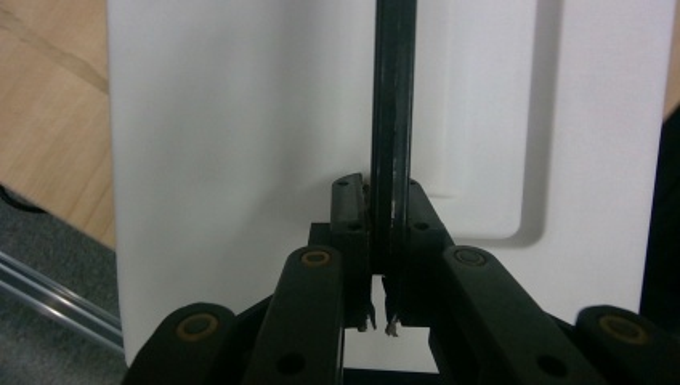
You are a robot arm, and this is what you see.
For the log: distance between pixel column 623, row 210 and pixel column 608, row 276? Measure in millimetres. Tell me briefly.
=> 34 mm or so.
How far does pixel column 241, row 180 sit from pixel column 228, row 283? Measure in millimetres. Tell me briefly.
=> Approximately 55 mm.
the depth at pixel column 228, row 283? Measure in millimetres. Tell me briefly.
=> Roughly 185 mm.
Tell me how far into the scene pixel column 615, row 141 sits, measured from the camera. Measure in millimetres. Tell me briefly.
=> About 169 mm.
From this vantage point, how far off is pixel column 265, row 284? Measure in millimetres. Tell me briefly.
=> Maybe 184 mm.
